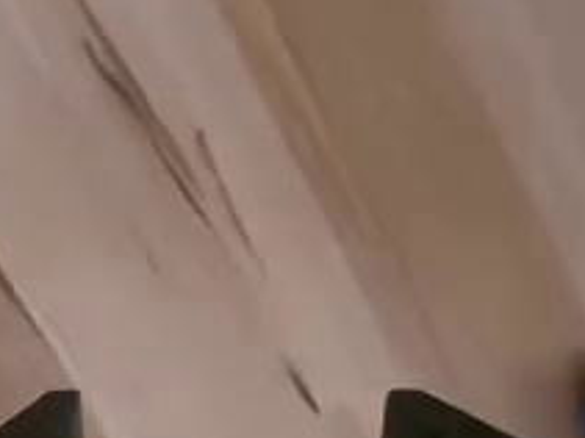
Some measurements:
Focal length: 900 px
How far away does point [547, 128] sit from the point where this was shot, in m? 0.151 m.
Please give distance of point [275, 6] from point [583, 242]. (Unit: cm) 6.4 cm.
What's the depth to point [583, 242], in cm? 15.6 cm.
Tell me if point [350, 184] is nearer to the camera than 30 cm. Yes.
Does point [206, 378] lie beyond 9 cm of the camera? Yes.
